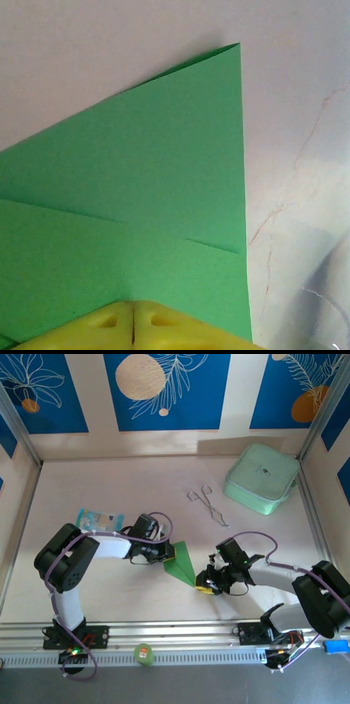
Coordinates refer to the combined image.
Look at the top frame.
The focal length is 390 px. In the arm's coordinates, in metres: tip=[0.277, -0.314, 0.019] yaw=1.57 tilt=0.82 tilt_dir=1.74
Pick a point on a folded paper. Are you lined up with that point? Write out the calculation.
Folded paper: at (107, 196)
Spot straight below the gripper: (126, 317)
Gap right in the picture ≈ -0.006 m
Gap up in the picture ≈ 0.033 m
Picture right, in the arm's axes = (cos(yaw), sin(yaw)) = (cos(1.57), sin(1.57)) = (0.001, 1.000)
Picture up, in the arm's axes = (-sin(yaw), cos(yaw)) = (-1.000, 0.001)
Move = gap right · picture right + gap up · picture up = -0.006 · (0.001, 1.000) + 0.033 · (-1.000, 0.001) = (-0.033, -0.006) m
New position = tip + move = (0.277, -0.314) + (-0.033, -0.006) = (0.244, -0.320) m
Length of the move = √((-0.033)² + (-0.006)²) = 0.034 m
Lined up (within 0.02 m)? 0.034 ≥ 0.02, so no
